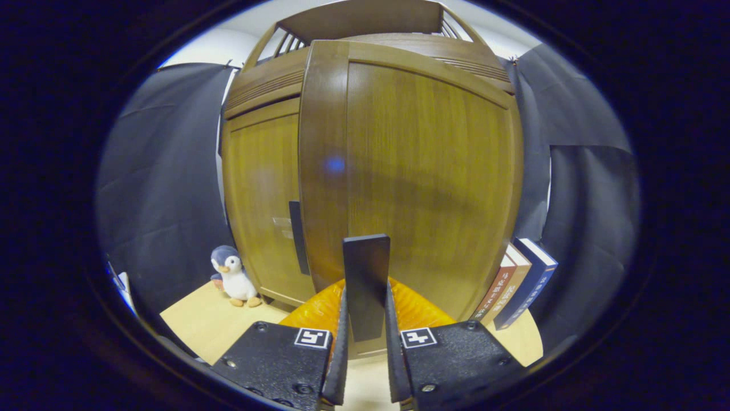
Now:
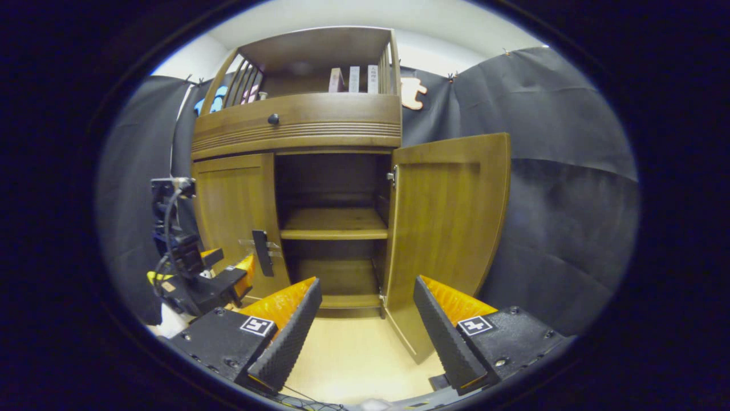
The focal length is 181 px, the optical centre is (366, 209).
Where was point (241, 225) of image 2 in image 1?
[276, 195]
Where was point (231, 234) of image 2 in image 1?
[264, 209]
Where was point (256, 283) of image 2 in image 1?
[293, 281]
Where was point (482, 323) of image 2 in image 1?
on the gripper
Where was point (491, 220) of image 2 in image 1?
moved
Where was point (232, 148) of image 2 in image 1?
[273, 94]
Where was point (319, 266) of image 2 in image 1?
hidden
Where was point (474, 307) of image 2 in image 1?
on the gripper
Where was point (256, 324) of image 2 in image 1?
on the gripper
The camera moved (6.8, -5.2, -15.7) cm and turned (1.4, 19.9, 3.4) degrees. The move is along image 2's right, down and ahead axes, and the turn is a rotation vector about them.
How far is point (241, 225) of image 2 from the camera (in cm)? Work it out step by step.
Match in image 1: (276, 195)
Lens distortion: too large to triangulate
Depth by eye ≈ 38.1 cm
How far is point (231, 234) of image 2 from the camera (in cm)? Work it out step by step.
Match in image 1: (264, 209)
Lens distortion: too large to triangulate
Depth by eye ≈ 38.3 cm
